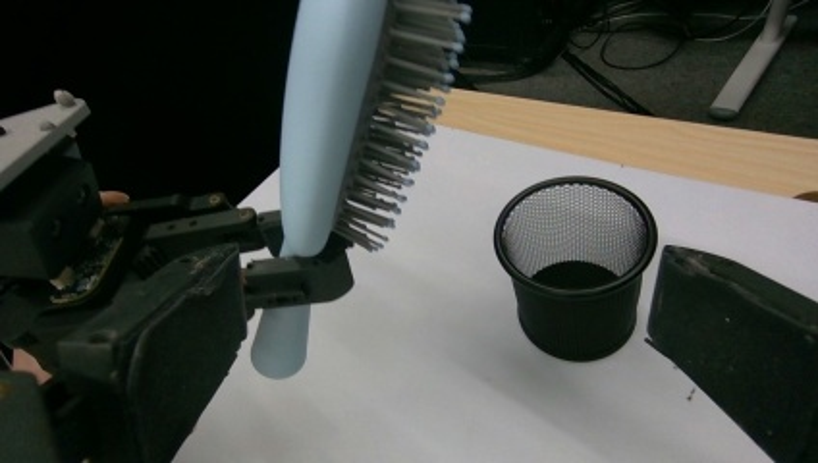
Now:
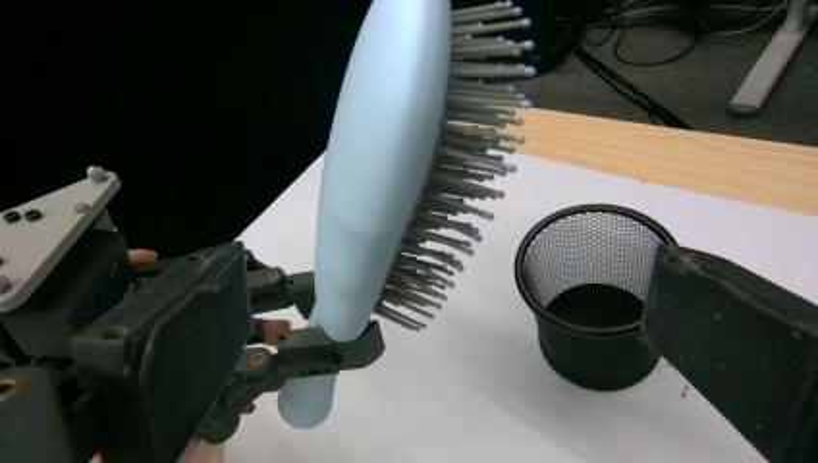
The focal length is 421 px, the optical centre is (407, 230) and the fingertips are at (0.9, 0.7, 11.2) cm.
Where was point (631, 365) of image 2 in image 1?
[606, 333]
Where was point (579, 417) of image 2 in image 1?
[557, 391]
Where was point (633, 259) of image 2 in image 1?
[614, 234]
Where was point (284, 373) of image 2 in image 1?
[251, 302]
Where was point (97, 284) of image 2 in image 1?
[62, 206]
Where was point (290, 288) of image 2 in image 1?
[261, 225]
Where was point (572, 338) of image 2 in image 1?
[547, 302]
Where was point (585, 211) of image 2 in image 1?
[565, 182]
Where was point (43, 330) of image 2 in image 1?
[4, 244]
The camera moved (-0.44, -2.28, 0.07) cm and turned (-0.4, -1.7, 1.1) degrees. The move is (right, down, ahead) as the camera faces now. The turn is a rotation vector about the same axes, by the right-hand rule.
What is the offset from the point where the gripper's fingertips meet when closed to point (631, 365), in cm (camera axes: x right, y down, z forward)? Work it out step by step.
Match in image 1: (606, 333)
Lens distortion: small
Corrected for the turn = (606, 333) rotated by (0.4, 1.7, -1.1) degrees = (623, 327)
Shift in y = 327 - 365 = -38 px
Pixels from centre = 327 - 230 = 97 px
Depth = (focal length · move down - pixels from centre · move ahead) / shift = (421 · (-2.28) - 97 · 0.07) / (-38) = (-959.88 - 6.79) / (-38) = -966.67 / (-38) = 25.4 cm
Right of the camera = (x - centre x) · depth / focal length = (631 - 407) · 25.4 / 421 = 13.5 cm
Down from the camera = (y - centre y) · depth / focal length = (365 - 230) · 25.4 / 421 = 8.1 cm
Offset = (right, down, depth) - fingertips = (13.5, 8.1, 25.4) - (0.9, 0.7, 11.2) = (12.6, 7.4, 14.2) cm
If I closed now, would that point be between the fingertips? no
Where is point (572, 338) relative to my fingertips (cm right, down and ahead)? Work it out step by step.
Match in image 1: (547, 302)
Lens distortion: small
Corrected for the turn = (547, 302) rotated by (0.4, 1.7, -1.1) degrees = (562, 297)
Shift in y = 297 - 338 = -41 px
Pixels from centre = 297 - 230 = 67 px
Depth = (focal length · move down - pixels from centre · move ahead) / shift = (421 · (-2.28) - 67 · 0.07) / (-41) = (-959.88 - 4.69) / (-41) = -964.57 / (-41) = 23.5 cm
Right of the camera = (x - centre x) · depth / focal length = (572 - 407) · 23.5 / 421 = 9.2 cm
Down from the camera = (y - centre y) · depth / focal length = (338 - 230) · 23.5 / 421 = 6.0 cm
Offset = (right, down, depth) - fingertips = (9.2, 6.0, 23.5) - (0.9, 0.7, 11.2) = (8.3, 5.3, 12.3) cm
If I closed now, would that point be between the fingertips? no
